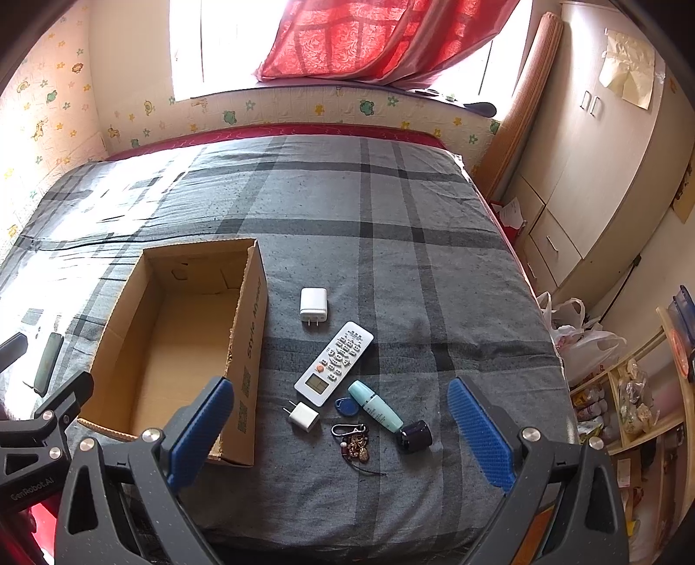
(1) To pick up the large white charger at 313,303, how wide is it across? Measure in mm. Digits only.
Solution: 44
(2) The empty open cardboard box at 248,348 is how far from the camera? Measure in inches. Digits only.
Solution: 12.1
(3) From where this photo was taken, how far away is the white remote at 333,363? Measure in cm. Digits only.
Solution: 36.6
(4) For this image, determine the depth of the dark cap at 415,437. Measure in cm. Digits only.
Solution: 29.1
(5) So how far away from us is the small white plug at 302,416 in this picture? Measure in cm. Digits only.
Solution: 31.3
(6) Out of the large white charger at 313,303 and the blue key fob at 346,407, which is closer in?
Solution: blue key fob
